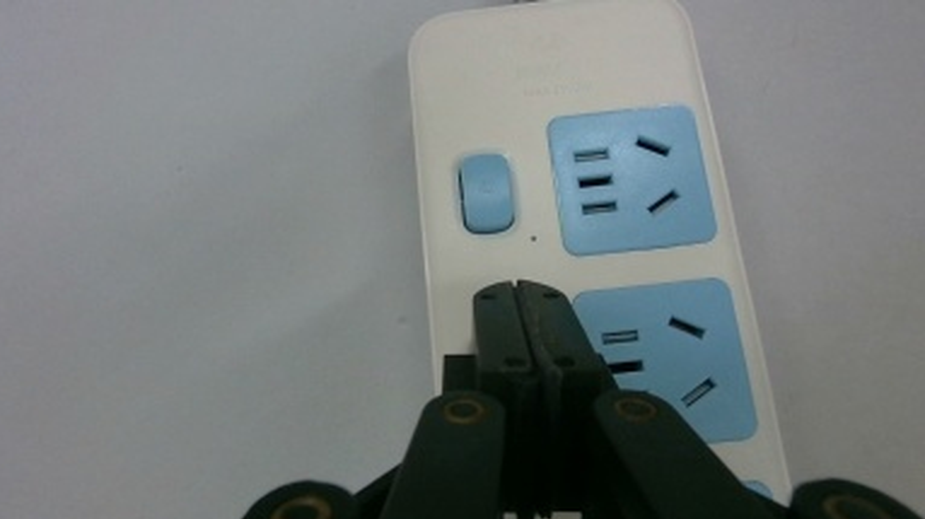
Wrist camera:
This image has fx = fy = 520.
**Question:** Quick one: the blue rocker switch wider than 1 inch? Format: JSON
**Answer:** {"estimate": false}

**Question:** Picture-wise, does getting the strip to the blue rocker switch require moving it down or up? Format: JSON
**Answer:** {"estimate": "down"}

